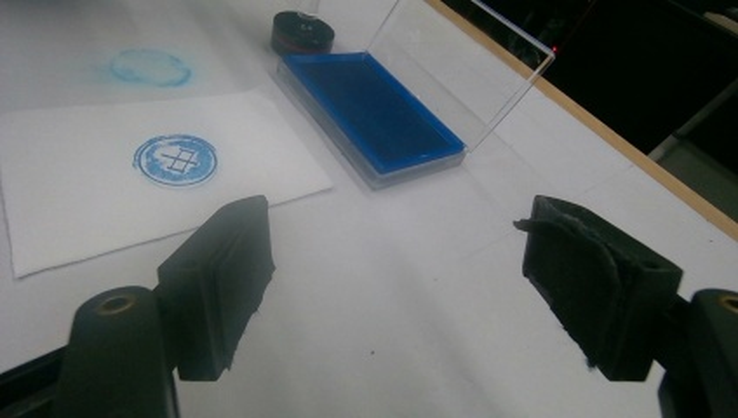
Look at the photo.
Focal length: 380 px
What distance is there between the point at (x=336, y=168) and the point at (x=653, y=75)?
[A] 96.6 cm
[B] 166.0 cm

[B] 166.0 cm

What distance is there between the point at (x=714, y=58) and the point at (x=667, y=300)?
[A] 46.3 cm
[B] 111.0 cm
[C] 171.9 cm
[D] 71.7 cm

[C] 171.9 cm

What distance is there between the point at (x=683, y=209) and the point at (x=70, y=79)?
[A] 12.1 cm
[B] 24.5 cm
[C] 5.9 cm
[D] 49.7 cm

[D] 49.7 cm

